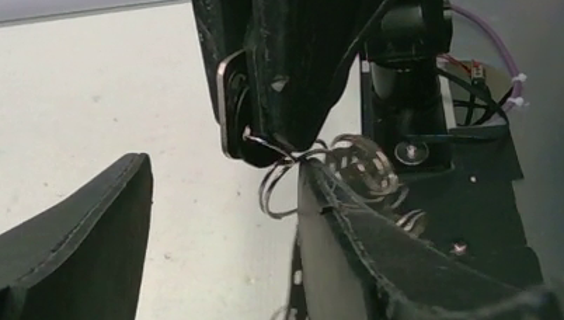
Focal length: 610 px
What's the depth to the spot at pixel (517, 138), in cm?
57.6 centimeters.

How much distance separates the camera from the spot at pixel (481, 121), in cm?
59.3 centimeters.

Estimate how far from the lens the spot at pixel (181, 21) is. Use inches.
31.6 inches.

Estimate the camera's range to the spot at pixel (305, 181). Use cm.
12.8 centimeters.

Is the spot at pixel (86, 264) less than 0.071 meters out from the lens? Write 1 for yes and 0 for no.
0

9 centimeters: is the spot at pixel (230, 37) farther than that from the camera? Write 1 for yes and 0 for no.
1

